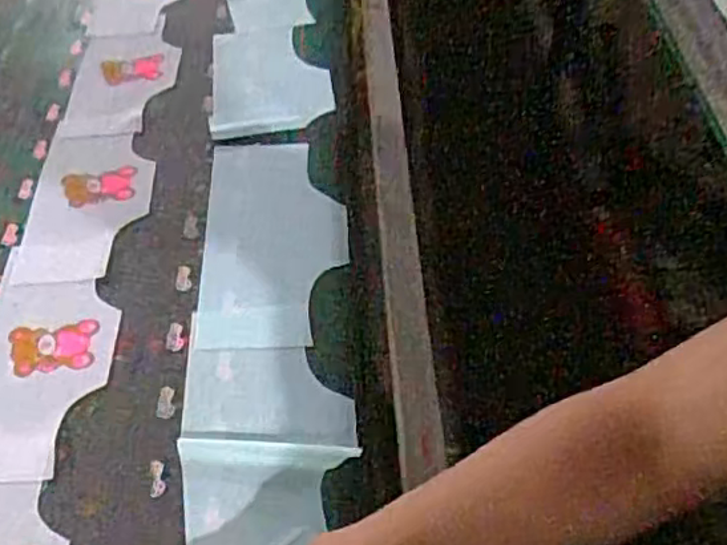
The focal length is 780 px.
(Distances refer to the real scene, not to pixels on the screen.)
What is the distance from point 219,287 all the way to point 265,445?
0.201m

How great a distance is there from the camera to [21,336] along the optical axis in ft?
2.386

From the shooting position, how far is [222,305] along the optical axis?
756 mm

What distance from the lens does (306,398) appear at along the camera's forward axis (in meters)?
0.690

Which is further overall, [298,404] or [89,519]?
[298,404]

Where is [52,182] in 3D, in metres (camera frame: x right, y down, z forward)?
(-0.363, -0.104, 0.884)

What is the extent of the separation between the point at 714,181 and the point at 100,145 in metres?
0.820

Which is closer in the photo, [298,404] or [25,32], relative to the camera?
[298,404]

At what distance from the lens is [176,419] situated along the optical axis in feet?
2.194

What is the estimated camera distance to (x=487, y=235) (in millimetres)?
1194

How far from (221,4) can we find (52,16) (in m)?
0.243

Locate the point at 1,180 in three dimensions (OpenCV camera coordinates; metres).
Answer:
(-0.422, -0.108, 0.879)

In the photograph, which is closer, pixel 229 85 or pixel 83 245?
pixel 83 245

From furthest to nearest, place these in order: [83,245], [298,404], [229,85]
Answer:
1. [229,85]
2. [83,245]
3. [298,404]

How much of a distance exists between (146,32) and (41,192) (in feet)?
1.094

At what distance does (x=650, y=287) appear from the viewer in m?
1.217

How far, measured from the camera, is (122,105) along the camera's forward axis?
969mm

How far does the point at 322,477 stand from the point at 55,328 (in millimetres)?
312

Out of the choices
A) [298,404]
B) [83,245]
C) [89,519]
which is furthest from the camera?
[83,245]

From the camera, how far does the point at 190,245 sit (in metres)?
0.814

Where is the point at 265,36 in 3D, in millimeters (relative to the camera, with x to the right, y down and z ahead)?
(-133, -311, 1046)

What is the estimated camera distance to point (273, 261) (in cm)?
80.5

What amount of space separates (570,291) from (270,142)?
1.819 feet
